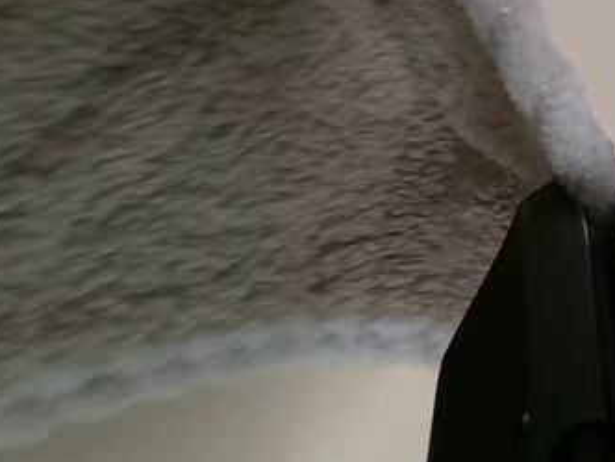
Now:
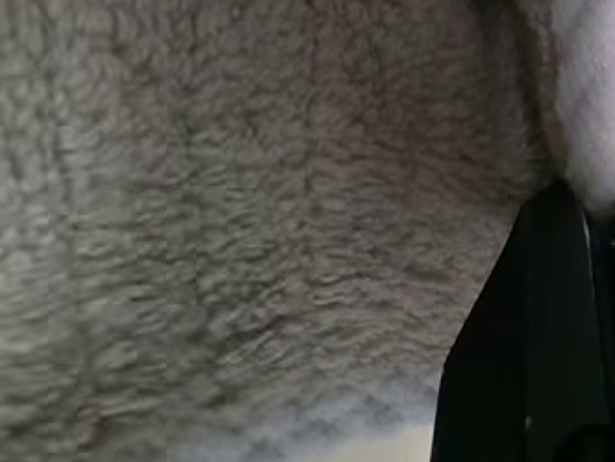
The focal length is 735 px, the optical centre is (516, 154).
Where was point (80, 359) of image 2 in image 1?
moved
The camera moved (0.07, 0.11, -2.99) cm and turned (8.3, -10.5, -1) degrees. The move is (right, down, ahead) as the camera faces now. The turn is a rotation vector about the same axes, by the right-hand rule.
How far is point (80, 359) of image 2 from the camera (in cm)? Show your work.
In image 1: it moved, so can't triangulate
Depth by eye ≈ 6.8 cm
